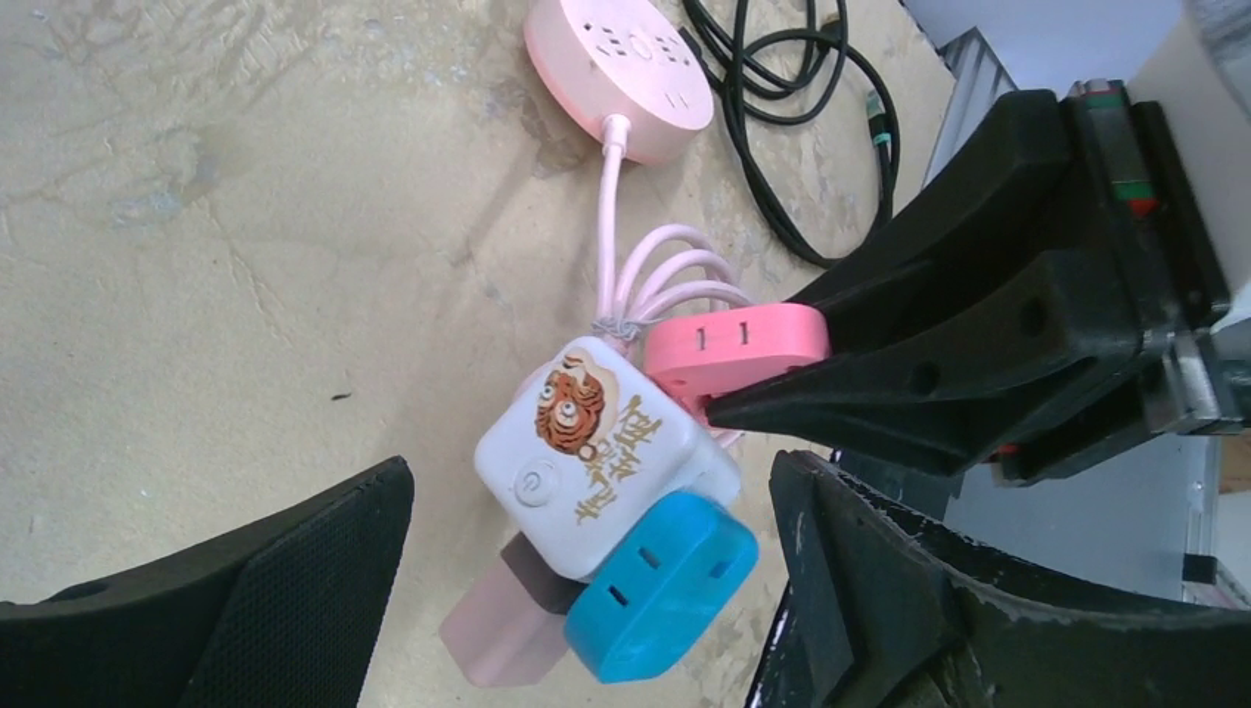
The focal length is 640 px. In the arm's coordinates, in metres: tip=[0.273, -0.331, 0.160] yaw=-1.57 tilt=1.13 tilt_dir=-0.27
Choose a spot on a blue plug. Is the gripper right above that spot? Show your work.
Blue plug: pixel (670, 575)
Spot straight below the gripper: (533, 469)
Error right in the picture ≈ 0.027 m
Error up in the picture ≈ -0.028 m
Picture right, in the arm's axes = (cos(yaw), sin(yaw)) = (cos(-1.57), sin(-1.57)) = (0.001, -1.000)
Picture up, in the arm's axes = (-sin(yaw), cos(yaw)) = (1.000, 0.001)
Move = error right × picture right + error up × picture up = 0.027 × (0.001, -1.000) + (-0.028) × (1.000, 0.001) = (-0.028, -0.027) m
Goal = tip + move = (0.273, -0.331) + (-0.028, -0.027) = (0.245, -0.358) m
Length of the move = √((-0.028)² + (-0.027)²) = 0.039 m
Lined up (within 0.02 m)? 0.039 ≥ 0.02, so no
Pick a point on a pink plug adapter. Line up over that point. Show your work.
Pink plug adapter: pixel (610, 52)
Spot straight below the gripper: (533, 469)
Error right in the picture ≈ 0.049 m
Error up in the picture ≈ 0.193 m
Picture right, in the arm's axes = (cos(yaw), sin(yaw)) = (cos(-1.57), sin(-1.57)) = (0.001, -1.000)
Picture up, in the arm's axes = (-sin(yaw), cos(yaw)) = (1.000, 0.001)
Move = error right × picture right + error up × picture up = 0.049 × (0.001, -1.000) + 0.193 × (1.000, 0.001) = (0.193, -0.049) m
Goal = tip + move = (0.273, -0.331) + (0.193, -0.049) = (0.466, -0.380) m
Length of the move = √(0.193² + (-0.049)²) = 0.199 m
Lined up already (within 0.02 m)? 0.199 ≥ 0.02, so no
